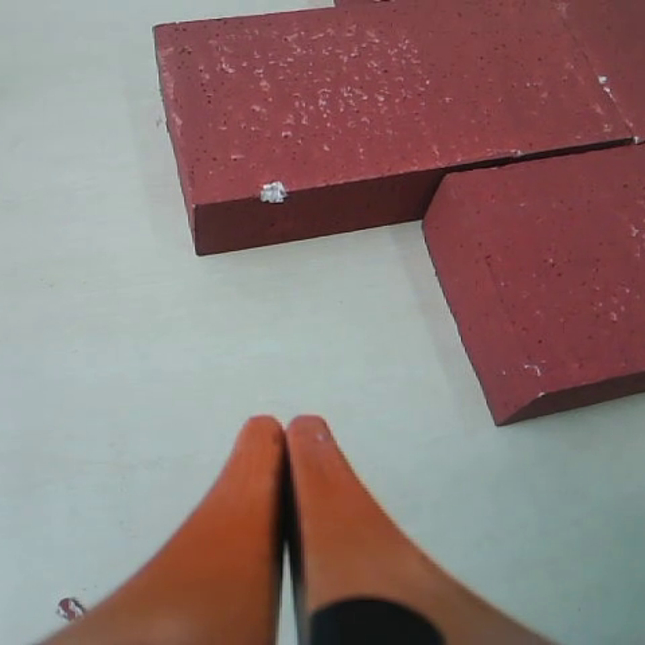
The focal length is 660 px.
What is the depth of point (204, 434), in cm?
31.1
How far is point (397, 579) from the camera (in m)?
0.069
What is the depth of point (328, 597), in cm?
6.5
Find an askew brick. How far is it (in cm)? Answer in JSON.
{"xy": [570, 258], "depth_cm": 31.8}
